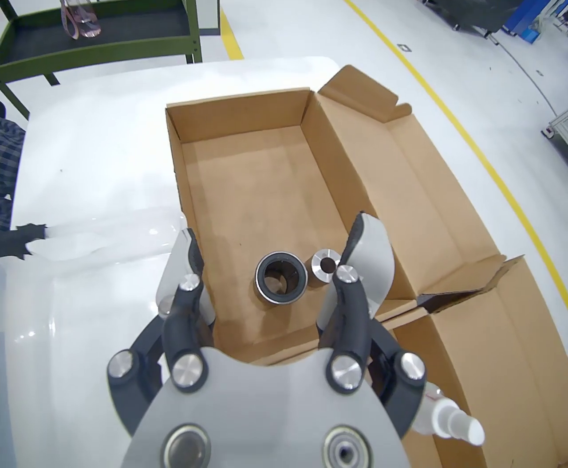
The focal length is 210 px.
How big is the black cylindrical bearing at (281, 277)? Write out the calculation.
Real size ≈ 5.0 cm
Opposite edges: (281, 251), (281, 304)
Apparent size = 304 − 251 = 53 px
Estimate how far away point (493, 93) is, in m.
1.787
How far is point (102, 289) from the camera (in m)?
0.249
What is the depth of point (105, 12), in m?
0.716
